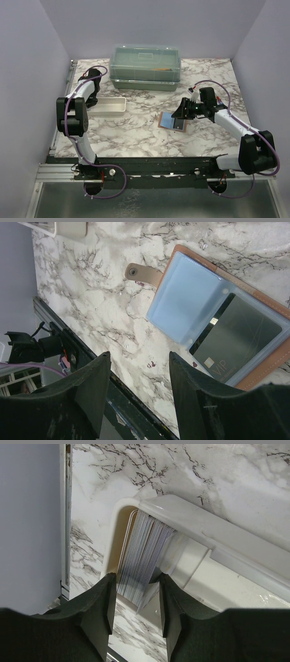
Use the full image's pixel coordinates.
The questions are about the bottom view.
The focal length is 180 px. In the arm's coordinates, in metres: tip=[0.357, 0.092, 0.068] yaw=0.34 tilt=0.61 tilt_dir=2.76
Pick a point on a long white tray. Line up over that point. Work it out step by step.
Long white tray: at (217, 535)
Going straight down, the gripper lands at: (138, 577)
Gap right in the picture ≈ 0.055 m
Gap up in the picture ≈ 0.047 m
Picture right, in the arm's axes = (cos(yaw), sin(yaw)) = (cos(0.34), sin(0.34)) = (0.943, 0.333)
Picture up, in the arm's axes = (-sin(yaw), cos(yaw)) = (-0.333, 0.943)
Move = gap right * picture right + gap up * picture up = 0.055 * (0.943, 0.333) + 0.047 * (-0.333, 0.943) = (0.036, 0.063) m
New position = tip + move = (0.357, 0.092) + (0.036, 0.063) = (0.393, 0.155) m
Distance to move = sqrt(0.036^2 + 0.063^2) = 0.073 m
Already lined up (within 0.02 m)? 0.073 >= 0.02, so no
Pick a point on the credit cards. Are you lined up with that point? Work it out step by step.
Credit cards: at (140, 550)
Going straight down, the gripper lands at: (138, 577)
Gap right in the picture ≈ 0.008 m
Gap up in the picture ≈ 0.031 m
Picture right, in the arm's axes = (cos(yaw), sin(yaw)) = (cos(0.34), sin(0.34)) = (0.943, 0.333)
Picture up, in the arm's axes = (-sin(yaw), cos(yaw)) = (-0.333, 0.943)
Move = gap right * picture right + gap up * picture up = 0.008 * (0.943, 0.333) + 0.031 * (-0.333, 0.943) = (-0.003, 0.032) m
New position = tip + move = (0.357, 0.092) + (-0.003, 0.032) = (0.354, 0.124) m
Distance to move = sqrt((-0.003)^2 + 0.032^2) = 0.032 m
Lined up (within 0.02 m)? 0.032 >= 0.02, so no
